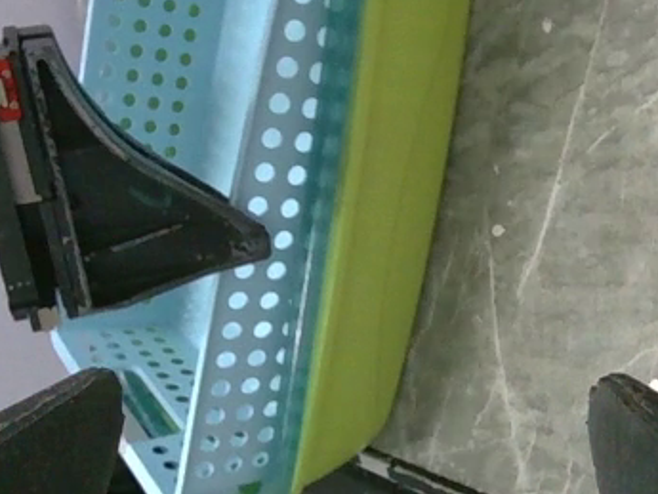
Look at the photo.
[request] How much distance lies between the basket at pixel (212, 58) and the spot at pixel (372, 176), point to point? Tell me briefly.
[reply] 0.246 meters or so.
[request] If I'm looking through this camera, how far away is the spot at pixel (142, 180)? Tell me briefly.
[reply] Roughly 0.310 meters.
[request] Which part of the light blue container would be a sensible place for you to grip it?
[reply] Its rim or upper edge.
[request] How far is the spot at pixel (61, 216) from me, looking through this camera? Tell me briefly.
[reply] Around 0.294 meters.
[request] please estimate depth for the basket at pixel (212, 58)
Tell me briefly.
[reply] About 0.568 meters.
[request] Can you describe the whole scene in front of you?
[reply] A light blue plastic container with rows of round holes sits beside or within a green one, next to a worn grey surface with pale scratches. A black, tapered object juts in from the left in front of the blue plastic, and dark gripper tips show at the lower left and right edges.
